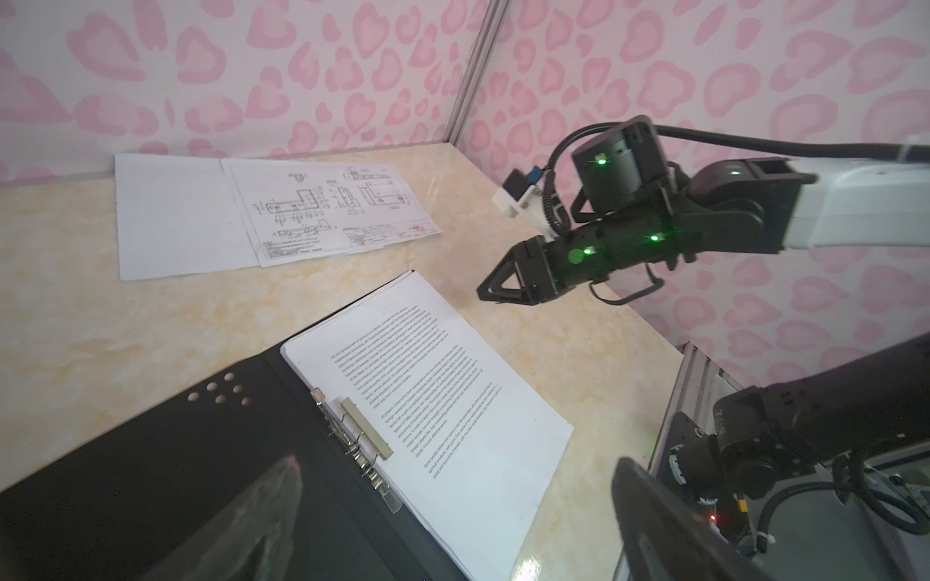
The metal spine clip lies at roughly 32.2cm from the camera.
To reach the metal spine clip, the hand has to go left.
